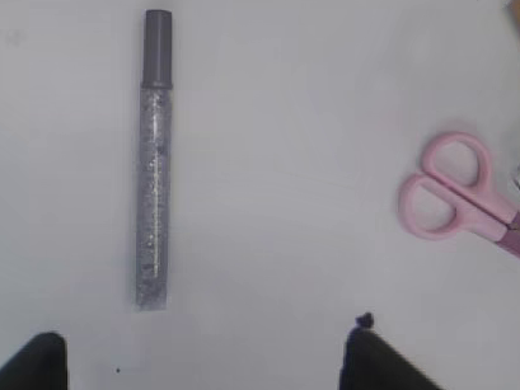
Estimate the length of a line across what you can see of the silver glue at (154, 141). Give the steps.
Actual size ≈ 12.7 cm
Edge pixels: (150, 309), (158, 9)
Apparent size = √((158 − 150)² + (309 − 9)²) = 300 px
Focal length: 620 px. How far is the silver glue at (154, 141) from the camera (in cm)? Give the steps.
Depth = focal length × actual size ÷ apparent size = 620 × 12.7 ÷ 300 = 26.2 cm
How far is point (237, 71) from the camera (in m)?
0.28
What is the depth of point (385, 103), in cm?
28.8
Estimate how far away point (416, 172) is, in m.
0.29
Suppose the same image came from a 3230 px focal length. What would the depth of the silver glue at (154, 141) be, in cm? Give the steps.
Depth = focal length × actual size ÷ apparent size = 3230 × 12.7 ÷ 300 = 136.7 cm
